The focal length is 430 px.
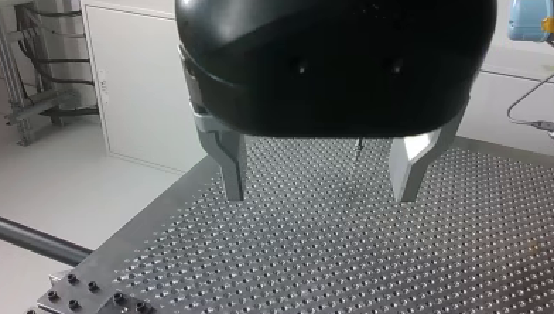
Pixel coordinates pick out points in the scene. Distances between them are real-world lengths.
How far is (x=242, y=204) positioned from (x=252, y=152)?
0.556ft

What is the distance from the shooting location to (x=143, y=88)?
1.739 metres

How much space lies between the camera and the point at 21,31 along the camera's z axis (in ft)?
7.533

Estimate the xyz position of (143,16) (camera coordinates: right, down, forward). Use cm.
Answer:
(-48.1, -50.6, 158.5)

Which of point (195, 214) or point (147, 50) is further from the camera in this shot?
point (147, 50)

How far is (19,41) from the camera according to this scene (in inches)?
91.88

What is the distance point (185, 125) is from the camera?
1752 mm

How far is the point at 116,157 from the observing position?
6.821 feet

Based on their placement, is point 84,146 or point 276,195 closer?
point 276,195

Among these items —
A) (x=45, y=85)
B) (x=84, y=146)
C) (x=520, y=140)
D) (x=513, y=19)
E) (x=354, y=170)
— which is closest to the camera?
(x=513, y=19)

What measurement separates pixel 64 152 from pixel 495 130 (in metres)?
1.928

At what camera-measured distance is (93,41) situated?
1.719 meters

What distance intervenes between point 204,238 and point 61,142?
1.945 metres

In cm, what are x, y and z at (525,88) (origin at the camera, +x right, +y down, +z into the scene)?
(73.4, -20.3, 126.3)

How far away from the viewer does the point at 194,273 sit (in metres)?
0.541

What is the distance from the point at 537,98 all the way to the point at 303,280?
1082mm

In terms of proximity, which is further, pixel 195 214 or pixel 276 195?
pixel 276 195

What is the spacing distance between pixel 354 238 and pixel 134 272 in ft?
0.990

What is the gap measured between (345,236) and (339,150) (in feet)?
0.876

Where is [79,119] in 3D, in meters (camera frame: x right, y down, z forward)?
(-1.121, -0.212, 2.494)

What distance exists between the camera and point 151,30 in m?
1.599

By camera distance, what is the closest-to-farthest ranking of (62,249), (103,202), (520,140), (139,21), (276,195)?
(62,249), (276,195), (520,140), (139,21), (103,202)

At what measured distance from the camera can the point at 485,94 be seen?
1309 millimetres
